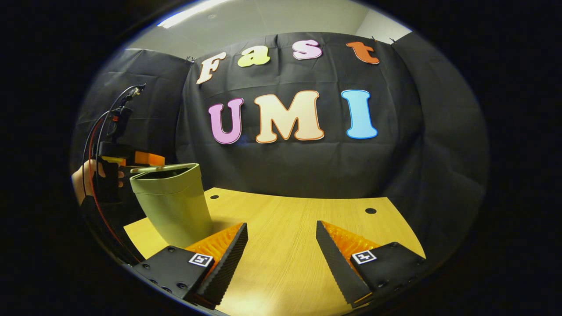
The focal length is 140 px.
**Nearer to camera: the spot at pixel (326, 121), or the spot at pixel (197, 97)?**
spot at pixel (326, 121)

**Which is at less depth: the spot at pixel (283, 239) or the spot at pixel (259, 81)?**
spot at pixel (283, 239)

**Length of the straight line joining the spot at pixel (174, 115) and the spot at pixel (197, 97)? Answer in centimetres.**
27.1

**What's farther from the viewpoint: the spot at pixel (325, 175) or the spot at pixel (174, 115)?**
spot at pixel (174, 115)

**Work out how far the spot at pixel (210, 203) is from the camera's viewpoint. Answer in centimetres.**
63.6

